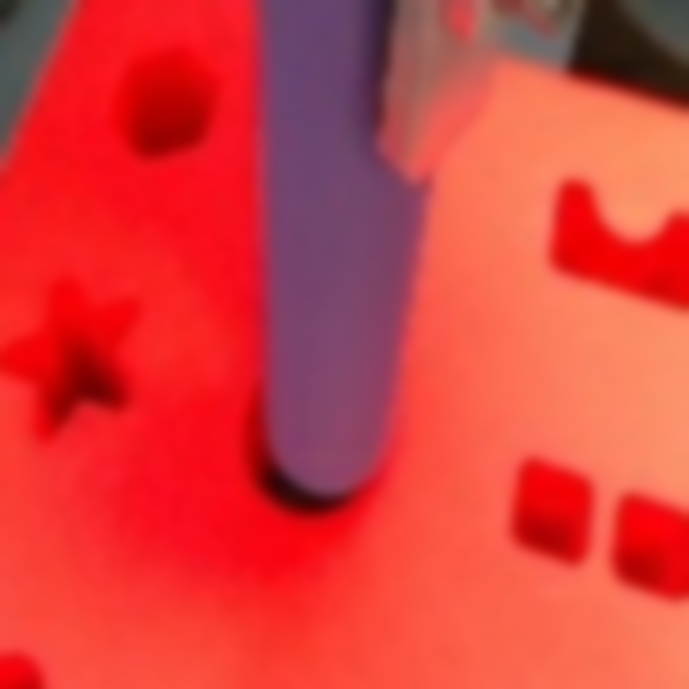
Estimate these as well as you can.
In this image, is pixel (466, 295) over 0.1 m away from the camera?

Yes

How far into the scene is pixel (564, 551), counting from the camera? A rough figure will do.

Roughly 0.26 m

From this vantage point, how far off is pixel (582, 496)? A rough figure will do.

Roughly 0.25 m

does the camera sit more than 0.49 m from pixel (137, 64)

No

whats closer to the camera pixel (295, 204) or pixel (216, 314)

Pixel (295, 204)

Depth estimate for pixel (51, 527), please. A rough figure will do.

Roughly 0.24 m

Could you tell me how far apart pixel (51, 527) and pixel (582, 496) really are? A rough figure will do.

Roughly 0.13 m

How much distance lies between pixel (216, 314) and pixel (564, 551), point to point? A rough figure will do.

Roughly 0.10 m

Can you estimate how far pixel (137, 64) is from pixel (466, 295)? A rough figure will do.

Roughly 0.12 m

